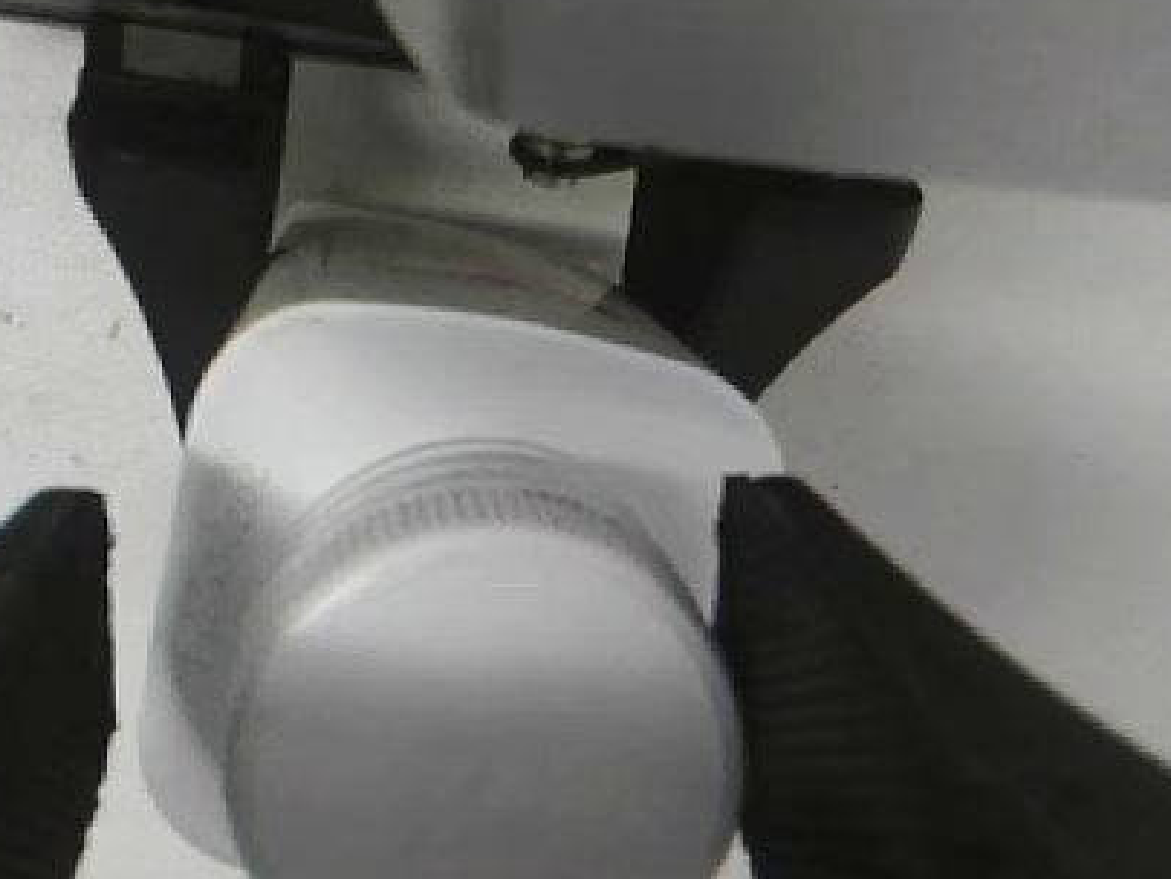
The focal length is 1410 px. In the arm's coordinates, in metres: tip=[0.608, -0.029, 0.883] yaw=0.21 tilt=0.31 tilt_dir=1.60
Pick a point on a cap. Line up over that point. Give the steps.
Cap: pixel (481, 767)
Going straight down, the gripper lands at: (416, 593)
Error right in the image ≈ 0.002 m
Error up in the image ≈ -0.005 m
Image right, in the arm's axes = (cos(yaw), sin(yaw)) = (cos(0.21), sin(0.21)) = (0.978, 0.208)
Image up, in the arm's axes = (-sin(yaw), cos(yaw)) = (-0.208, 0.978)
Move = error right × image right + error up × image up = 0.002 × (0.978, 0.208) + (-0.005) × (-0.208, 0.978) = (0.003, -0.004) m
Target = tip + move = (0.608, -0.029) + (0.003, -0.004) = (0.611, -0.033) m
Distance to move = √(0.003² + (-0.004)²) = 0.005 m
Already lined up (within 0.02 m)? 0.005 < 0.02, so yes
